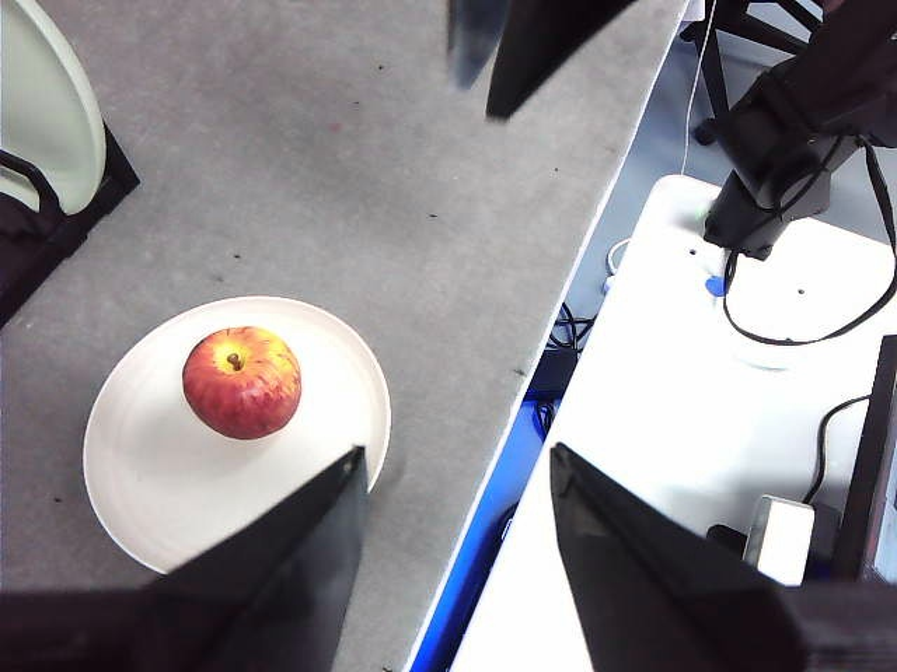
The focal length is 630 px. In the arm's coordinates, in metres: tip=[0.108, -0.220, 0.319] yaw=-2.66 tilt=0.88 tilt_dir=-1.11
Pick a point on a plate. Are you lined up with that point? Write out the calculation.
Plate: at (175, 486)
Where the gripper would land if lowered straight down: (447, 627)
Gap right in the image ≈ -0.182 m
Gap up in the image ≈ 0.086 m
Image right, in the arm's axes = (cos(yaw), sin(yaw)) = (cos(-2.66), sin(-2.66)) = (-0.886, -0.463)
Image up, in the arm's axes = (-sin(yaw), cos(yaw)) = (0.463, -0.886)
Move = gap right · image right + gap up · image up = -0.182 · (-0.886, -0.463) + 0.086 · (0.463, -0.886) = (0.201, 0.008) m
New position = tip + move = (0.108, -0.220) + (0.201, 0.008) = (0.309, -0.212) m
Length of the move = √(0.201² + 0.008²) = 0.201 m
Lined up (within 0.02 m)? 0.201 ≥ 0.02, so no
